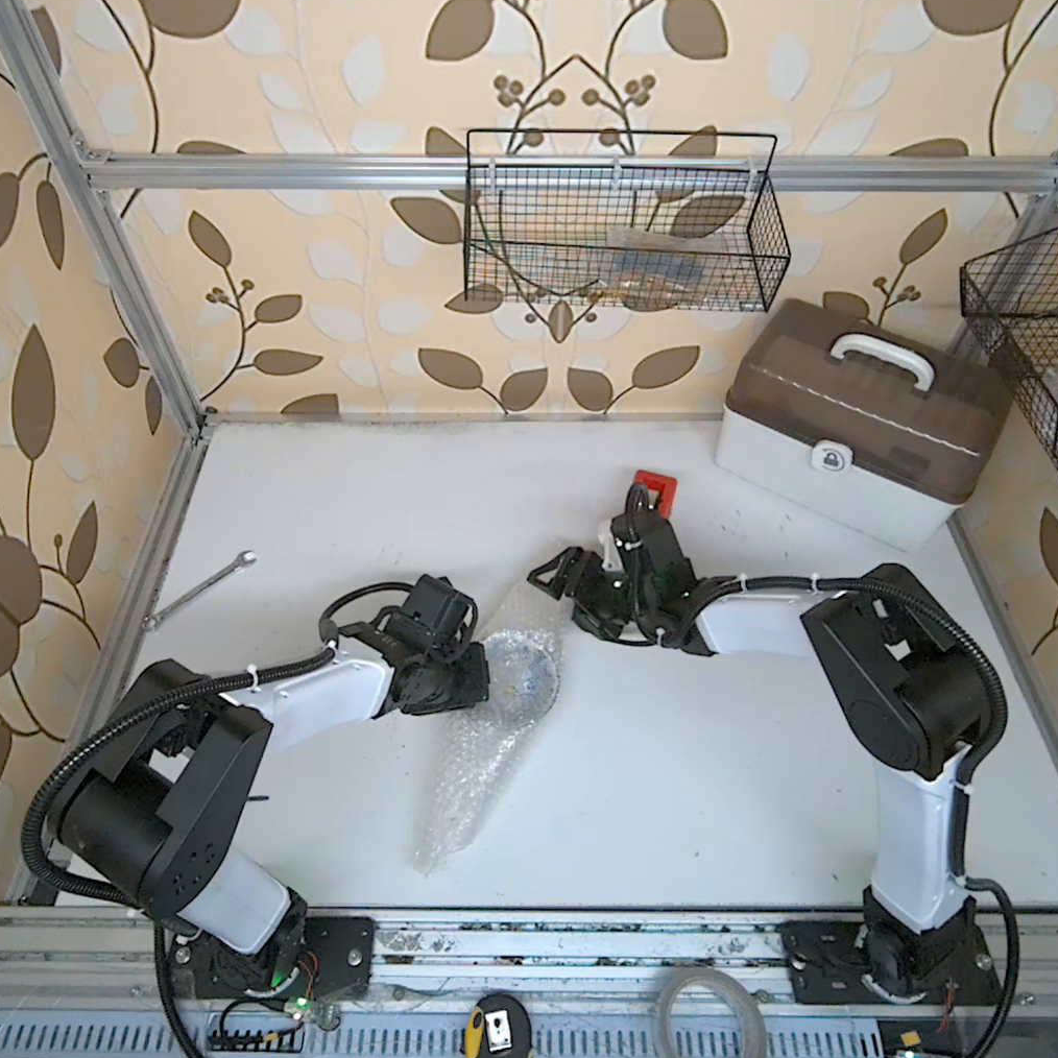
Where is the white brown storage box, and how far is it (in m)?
(879, 430), 0.931 m
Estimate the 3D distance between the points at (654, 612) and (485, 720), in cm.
22.2
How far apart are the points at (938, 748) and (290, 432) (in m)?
0.987
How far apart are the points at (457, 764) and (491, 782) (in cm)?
4.3
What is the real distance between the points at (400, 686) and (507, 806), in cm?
26.7
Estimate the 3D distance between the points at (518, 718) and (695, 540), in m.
0.391
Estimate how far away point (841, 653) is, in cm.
53.9
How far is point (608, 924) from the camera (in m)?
0.781
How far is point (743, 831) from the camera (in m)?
0.835
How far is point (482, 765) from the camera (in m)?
0.809
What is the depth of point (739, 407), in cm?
107.1
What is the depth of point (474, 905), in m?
0.788
